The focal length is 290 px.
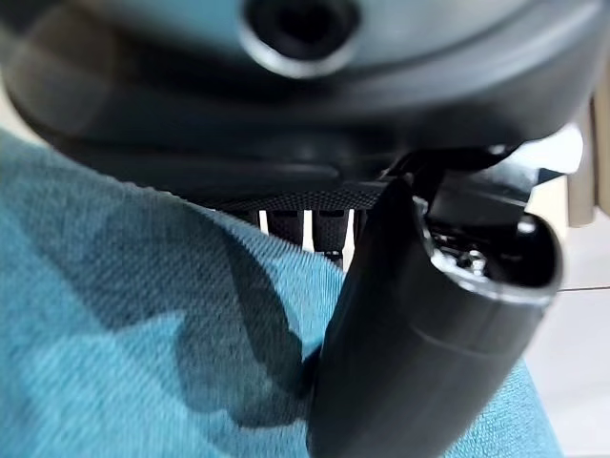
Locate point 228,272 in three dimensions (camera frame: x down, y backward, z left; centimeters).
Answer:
(0.9, -8.3, 2.6)

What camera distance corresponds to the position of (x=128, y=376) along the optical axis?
0.07m

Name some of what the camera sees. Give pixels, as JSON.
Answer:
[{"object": "teal cloth", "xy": [125, 315]}]

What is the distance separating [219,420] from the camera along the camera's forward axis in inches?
3.05

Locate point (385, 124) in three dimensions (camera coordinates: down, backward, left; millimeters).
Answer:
(-20, -50, -12)

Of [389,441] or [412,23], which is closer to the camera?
[412,23]

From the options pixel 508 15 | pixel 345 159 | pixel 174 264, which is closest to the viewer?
pixel 508 15

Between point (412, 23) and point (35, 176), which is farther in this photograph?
point (35, 176)

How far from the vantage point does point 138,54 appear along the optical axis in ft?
0.14

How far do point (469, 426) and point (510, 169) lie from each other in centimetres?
6.8

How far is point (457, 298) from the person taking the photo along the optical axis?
57mm

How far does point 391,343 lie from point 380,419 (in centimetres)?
2.4

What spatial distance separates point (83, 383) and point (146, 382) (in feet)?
0.04

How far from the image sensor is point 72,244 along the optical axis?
79mm

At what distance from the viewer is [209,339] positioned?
0.264 feet

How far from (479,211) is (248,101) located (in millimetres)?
56

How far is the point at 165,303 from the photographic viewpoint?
0.264 ft

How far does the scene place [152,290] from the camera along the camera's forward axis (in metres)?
0.08
